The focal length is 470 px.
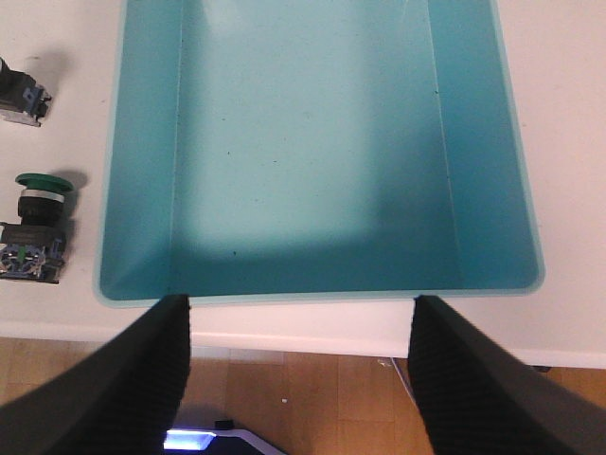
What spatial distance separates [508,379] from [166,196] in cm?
30.4

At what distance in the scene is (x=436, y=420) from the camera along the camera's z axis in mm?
98

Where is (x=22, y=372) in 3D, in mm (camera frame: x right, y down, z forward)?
(-620, 347, 1050)

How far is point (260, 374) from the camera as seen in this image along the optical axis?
1.010 meters

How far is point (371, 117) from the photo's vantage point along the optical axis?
376mm

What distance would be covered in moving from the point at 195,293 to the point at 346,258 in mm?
113

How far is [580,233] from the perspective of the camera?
356mm

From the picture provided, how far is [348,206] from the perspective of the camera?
0.356 meters

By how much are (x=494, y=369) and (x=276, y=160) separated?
300 millimetres

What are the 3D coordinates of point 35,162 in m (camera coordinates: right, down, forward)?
(-0.208, -0.043, 0.371)

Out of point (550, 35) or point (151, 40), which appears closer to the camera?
point (151, 40)

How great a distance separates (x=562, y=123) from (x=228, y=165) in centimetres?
27.2

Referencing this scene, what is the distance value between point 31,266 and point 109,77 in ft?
0.548

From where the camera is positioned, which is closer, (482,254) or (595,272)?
(482,254)

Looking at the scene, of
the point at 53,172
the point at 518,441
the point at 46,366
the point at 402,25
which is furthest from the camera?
the point at 46,366

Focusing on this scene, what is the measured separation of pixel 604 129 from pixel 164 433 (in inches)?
16.15

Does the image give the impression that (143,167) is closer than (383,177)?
Yes

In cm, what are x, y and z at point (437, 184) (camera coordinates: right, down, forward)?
(10.7, -2.5, 36.1)

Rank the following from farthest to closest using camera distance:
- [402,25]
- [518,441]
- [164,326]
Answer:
[402,25], [164,326], [518,441]

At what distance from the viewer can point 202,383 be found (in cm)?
101.5

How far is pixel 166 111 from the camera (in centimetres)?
35.5

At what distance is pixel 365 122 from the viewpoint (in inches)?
14.77

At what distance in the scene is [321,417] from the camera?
98.3cm
